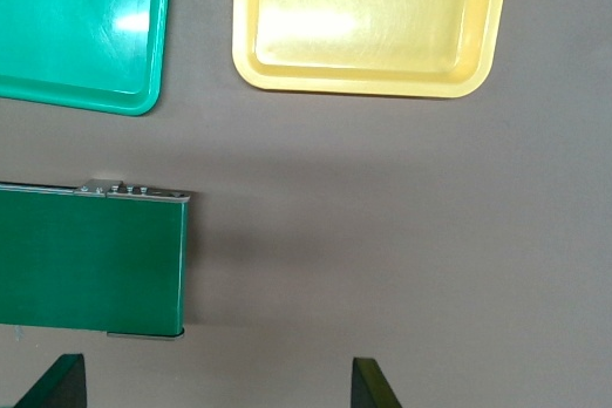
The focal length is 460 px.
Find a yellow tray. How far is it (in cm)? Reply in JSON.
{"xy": [374, 2], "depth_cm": 46.8}
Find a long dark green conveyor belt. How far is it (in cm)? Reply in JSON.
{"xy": [28, 266], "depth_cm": 46.7}
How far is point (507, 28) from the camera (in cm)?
47.5
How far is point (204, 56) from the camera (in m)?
0.483
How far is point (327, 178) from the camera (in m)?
0.516
